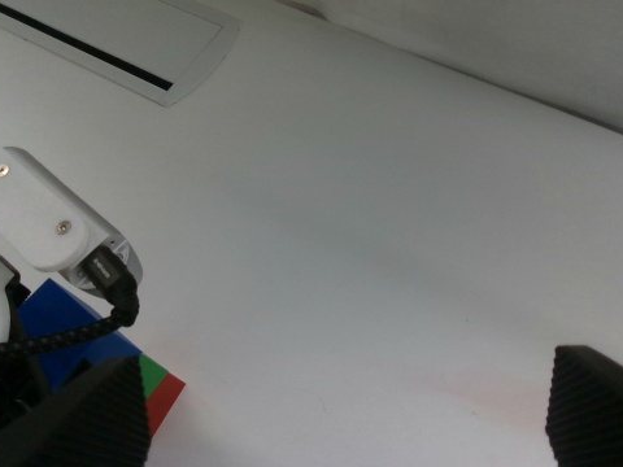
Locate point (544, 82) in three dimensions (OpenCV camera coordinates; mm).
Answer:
(212, -137, 528)

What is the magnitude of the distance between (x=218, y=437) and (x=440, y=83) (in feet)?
1.206

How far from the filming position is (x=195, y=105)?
0.564 meters

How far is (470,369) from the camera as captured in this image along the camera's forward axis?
433mm

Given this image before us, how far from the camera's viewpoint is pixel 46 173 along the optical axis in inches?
8.78

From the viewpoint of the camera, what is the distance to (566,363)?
0.110 metres

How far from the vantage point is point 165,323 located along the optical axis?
472 mm

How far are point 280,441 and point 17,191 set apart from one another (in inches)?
11.01

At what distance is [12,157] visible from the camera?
222mm

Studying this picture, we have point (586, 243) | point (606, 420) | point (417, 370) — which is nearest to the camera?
point (606, 420)

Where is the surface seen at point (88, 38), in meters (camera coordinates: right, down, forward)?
(-0.228, -0.201, 0.616)

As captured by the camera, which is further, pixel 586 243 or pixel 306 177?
pixel 306 177

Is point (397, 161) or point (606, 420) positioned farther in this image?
point (397, 161)

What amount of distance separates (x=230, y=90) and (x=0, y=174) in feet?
1.221

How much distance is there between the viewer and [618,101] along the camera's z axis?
0.507 m

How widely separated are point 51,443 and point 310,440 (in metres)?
0.361

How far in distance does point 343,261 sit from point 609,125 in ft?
0.925

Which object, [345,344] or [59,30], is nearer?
[345,344]

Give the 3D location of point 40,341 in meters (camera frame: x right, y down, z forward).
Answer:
(-0.104, 0.042, 0.232)

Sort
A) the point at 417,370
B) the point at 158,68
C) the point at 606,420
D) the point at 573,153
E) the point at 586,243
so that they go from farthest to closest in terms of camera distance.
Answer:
1. the point at 158,68
2. the point at 573,153
3. the point at 586,243
4. the point at 417,370
5. the point at 606,420

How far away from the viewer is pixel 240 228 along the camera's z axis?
50.2cm

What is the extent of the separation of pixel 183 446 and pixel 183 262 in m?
0.145

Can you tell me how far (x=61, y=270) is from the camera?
0.695ft
